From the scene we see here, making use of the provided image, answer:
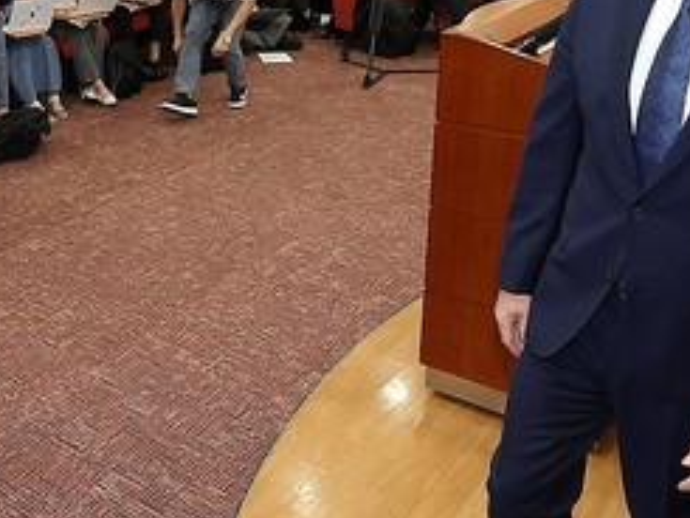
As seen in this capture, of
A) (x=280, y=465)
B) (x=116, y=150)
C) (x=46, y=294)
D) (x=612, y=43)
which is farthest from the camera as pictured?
(x=116, y=150)

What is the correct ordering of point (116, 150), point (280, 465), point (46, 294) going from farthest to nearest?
1. point (116, 150)
2. point (46, 294)
3. point (280, 465)

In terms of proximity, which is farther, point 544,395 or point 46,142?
point 46,142

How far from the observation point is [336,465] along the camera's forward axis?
2.86 m

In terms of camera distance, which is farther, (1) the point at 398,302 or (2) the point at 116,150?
(2) the point at 116,150

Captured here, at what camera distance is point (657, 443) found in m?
1.76

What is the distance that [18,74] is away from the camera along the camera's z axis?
5.44 meters

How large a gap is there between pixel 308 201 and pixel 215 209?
41 cm

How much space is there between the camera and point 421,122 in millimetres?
5832

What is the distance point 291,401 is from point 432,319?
1.54 ft

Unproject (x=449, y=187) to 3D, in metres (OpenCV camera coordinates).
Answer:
(0.27, -0.19, 2.95)

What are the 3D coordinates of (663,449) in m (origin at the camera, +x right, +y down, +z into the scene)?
(0.48, 0.29, 1.76)

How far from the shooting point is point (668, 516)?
1826 millimetres

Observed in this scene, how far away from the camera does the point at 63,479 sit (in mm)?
2723

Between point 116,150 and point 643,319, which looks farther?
point 116,150

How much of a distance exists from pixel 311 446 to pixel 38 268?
1.46 meters

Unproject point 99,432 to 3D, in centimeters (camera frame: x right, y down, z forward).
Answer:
(-68, 48, 294)

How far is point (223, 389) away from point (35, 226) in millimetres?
1451

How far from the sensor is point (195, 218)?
14.5ft

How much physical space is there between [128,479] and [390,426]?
750mm

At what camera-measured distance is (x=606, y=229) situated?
1.68 m

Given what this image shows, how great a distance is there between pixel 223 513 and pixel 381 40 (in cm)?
492

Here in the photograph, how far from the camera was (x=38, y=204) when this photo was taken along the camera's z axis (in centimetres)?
446
